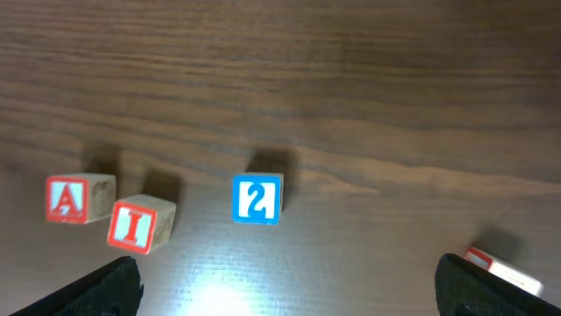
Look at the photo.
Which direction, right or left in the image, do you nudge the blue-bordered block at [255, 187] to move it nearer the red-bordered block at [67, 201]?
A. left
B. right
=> A.
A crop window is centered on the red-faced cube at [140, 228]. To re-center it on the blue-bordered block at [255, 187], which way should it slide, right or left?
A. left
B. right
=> B.
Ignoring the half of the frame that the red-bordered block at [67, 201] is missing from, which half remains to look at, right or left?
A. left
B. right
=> A.
